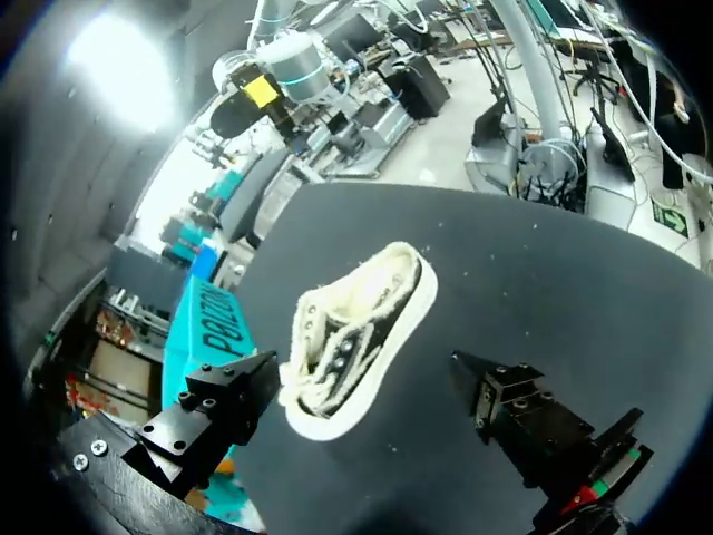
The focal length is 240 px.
object width the shoe near (352, 323) (meters): 0.121
the shoe near (352, 323) range from camera (meters): 0.198
